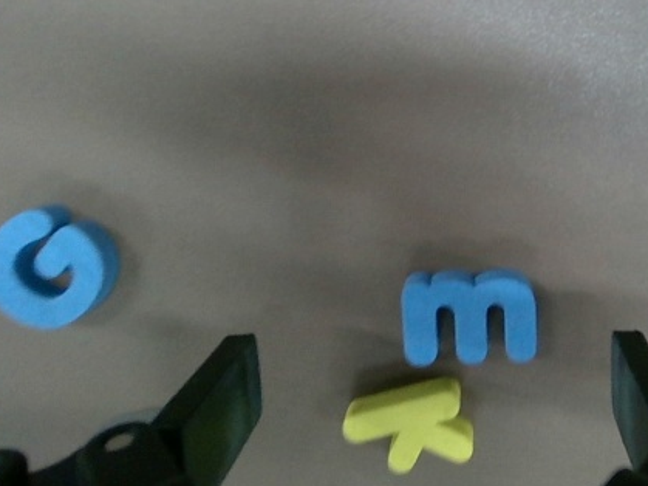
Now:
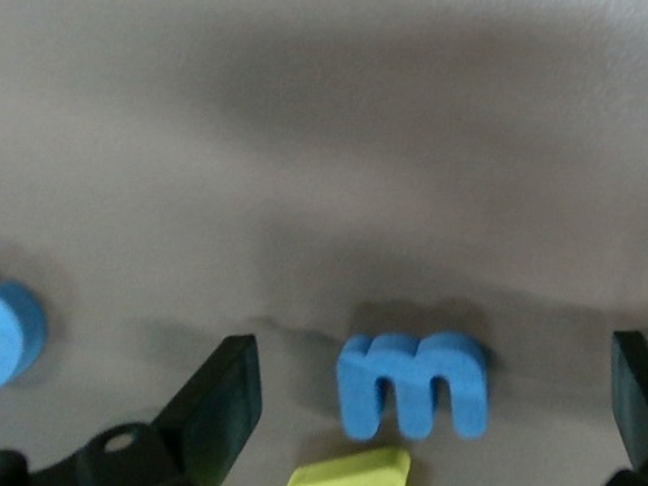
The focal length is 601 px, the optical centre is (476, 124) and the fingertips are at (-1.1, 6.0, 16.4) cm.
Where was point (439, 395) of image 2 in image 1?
[494, 323]
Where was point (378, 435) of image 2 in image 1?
[437, 361]
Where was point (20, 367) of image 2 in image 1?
[96, 301]
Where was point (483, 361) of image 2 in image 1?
[534, 292]
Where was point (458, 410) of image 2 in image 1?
[511, 337]
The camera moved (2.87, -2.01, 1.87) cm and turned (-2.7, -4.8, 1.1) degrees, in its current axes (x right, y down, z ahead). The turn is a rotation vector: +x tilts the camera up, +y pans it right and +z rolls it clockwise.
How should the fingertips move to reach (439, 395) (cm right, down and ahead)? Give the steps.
In image 1: (494, 323)
Lens distortion: small
Without the rotation = (494, 323) rotated by (2.7, 4.8, -1.1) degrees = (548, 292)
Parallax in x = 548 - 439 = 109 px
Pixels from centre = 548 - 476 = 72 px
Depth = (focal length · move right - pixels from centre · move ahead) / parallax = (601 · 2.87 - 72 · 1.87) / 109 = (1724.87 - 134.64) / 109 = 1590.23 / 109 = 14.6 cm
Right of the camera = (x - centre x) · depth / focal length = (439 - 476) · 14.6 / 601 = -0.9 cm
Down from the camera = (y - centre y) · depth / focal length = (395 - 124) · 14.6 / 601 = 6.6 cm
Offset = (right, down, depth) - fingertips = (-0.9, 6.6, 14.6) - (-1.1, 6.0, 16.4) = (0.2, 0.6, -1.8) cm
Is that point where the fingertips would close? yes
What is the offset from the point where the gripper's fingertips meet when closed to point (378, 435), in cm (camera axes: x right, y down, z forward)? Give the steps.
In image 1: (437, 361)
Lens distortion: small
Without the rotation = (437, 361) rotated by (2.7, 4.8, -1.1) degrees = (492, 329)
Parallax in x = 492 - 378 = 114 px
Pixels from centre = 492 - 476 = 16 px
Depth = (focal length · move right - pixels from centre · move ahead) / parallax = (601 · 2.87 - 16 · 1.87) / 114 = (1724.87 - 29.92) / 114 = 1694.95 / 114 = 14.9 cm
Right of the camera = (x - centre x) · depth / focal length = (378 - 476) · 14.9 / 601 = -2.4 cm
Down from the camera = (y - centre y) · depth / focal length = (435 - 124) · 14.9 / 601 = 7.7 cm
Offset = (right, down, depth) - fingertips = (-2.4, 7.7, 14.9) - (-1.1, 6.0, 16.4) = (-1.3, 1.7, -1.5) cm
Is that point where the fingertips would close? maybe
